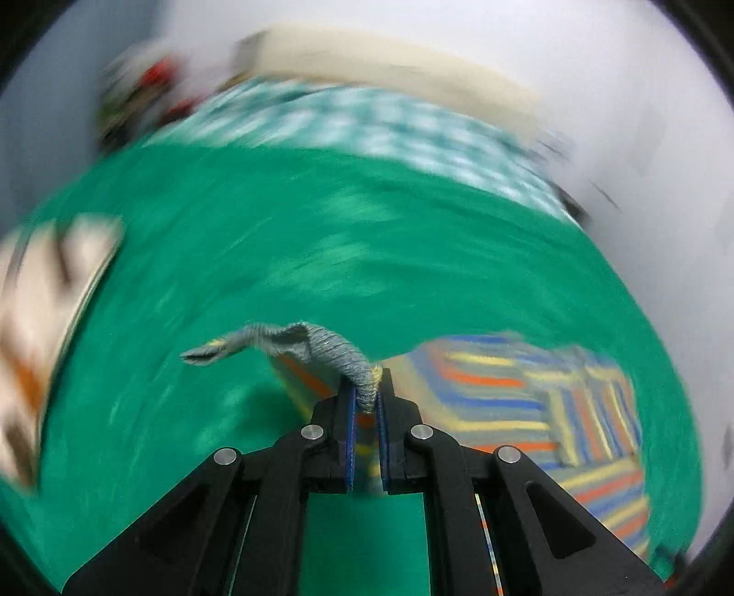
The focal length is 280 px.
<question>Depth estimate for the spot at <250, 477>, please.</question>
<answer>Approx. 6.4 cm</answer>
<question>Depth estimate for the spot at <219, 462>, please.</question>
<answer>Approx. 6.3 cm</answer>
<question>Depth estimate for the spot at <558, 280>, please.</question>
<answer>Approx. 49.8 cm</answer>
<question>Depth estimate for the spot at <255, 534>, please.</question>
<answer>Approx. 4.2 cm</answer>
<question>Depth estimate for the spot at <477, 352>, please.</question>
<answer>Approx. 31.7 cm</answer>
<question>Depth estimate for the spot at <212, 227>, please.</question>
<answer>Approx. 37.8 cm</answer>
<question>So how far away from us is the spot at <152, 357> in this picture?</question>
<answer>Approx. 22.0 cm</answer>
